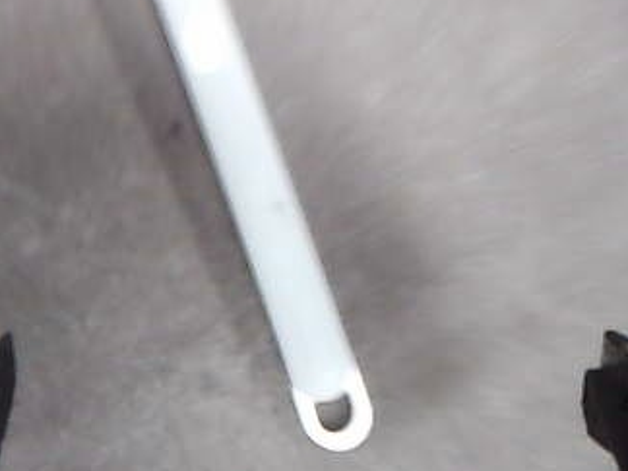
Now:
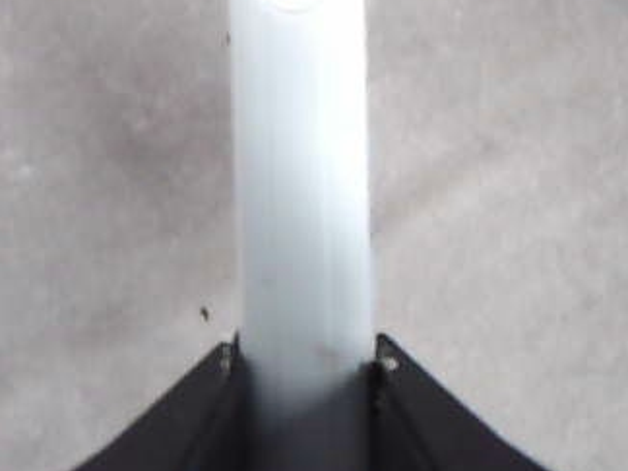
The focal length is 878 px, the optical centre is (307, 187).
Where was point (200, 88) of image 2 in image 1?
[127, 198]
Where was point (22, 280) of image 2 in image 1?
out of view
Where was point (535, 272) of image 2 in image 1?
out of view
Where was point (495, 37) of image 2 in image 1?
[537, 166]
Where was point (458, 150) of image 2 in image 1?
[484, 321]
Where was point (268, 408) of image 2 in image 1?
moved
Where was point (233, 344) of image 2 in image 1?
on the gripper
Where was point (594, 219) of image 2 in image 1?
out of view
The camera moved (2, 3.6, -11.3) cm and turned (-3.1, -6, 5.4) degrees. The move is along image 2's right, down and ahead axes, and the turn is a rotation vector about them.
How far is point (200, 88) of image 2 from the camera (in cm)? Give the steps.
In image 1: (127, 198)
Lens distortion: small
Corrected for the turn = (127, 198) rotated by (3.1, 6, -5.4) degrees = (221, 163)
Parallax in y = 163 − 88 = 75 px
Pixels from centre = 163 − 187 = -24 px
Depth = (focal length × move down − pixels from centre × move ahead) / parallax = (878 × 3.6 − (-24) × (-11.3)) / 75 = (3160.8 − 271.2) / 75 = 2889.6 / 75 = 38.5 cm
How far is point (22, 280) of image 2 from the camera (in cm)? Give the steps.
In image 1: out of view, so can't triangulate
Estimated depth ≈ 35.2 cm
